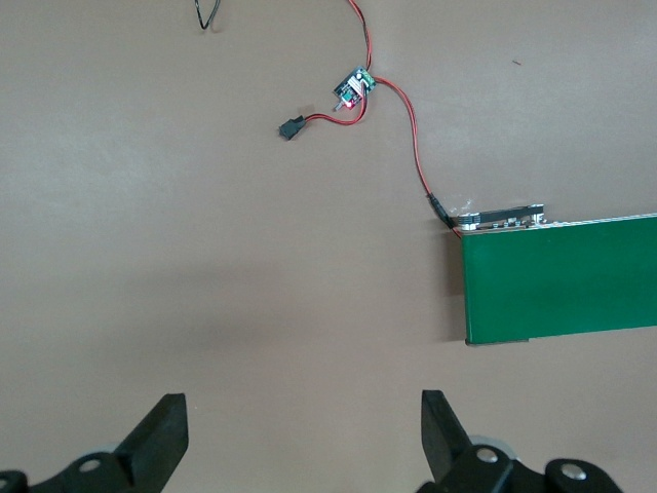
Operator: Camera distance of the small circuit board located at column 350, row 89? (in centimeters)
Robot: The depth is 54.1 centimeters.
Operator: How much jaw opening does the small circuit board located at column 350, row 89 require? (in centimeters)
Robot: Somewhere near 3.6 centimeters.
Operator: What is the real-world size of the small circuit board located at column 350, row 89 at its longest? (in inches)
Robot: About 2.5 inches, I think.
